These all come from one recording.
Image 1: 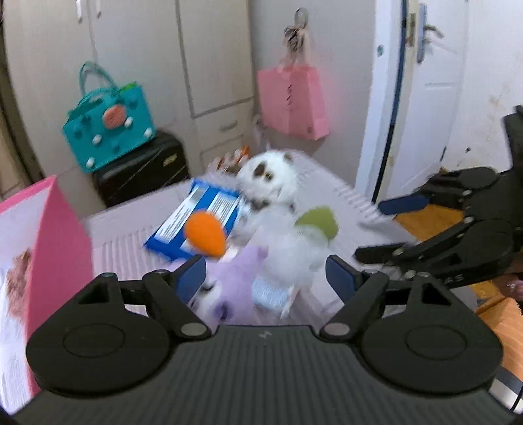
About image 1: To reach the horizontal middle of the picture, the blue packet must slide right.
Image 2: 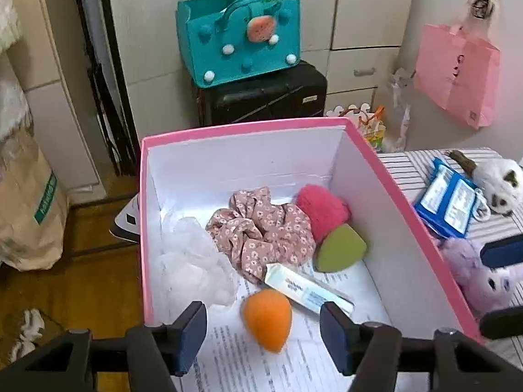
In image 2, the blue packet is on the right.
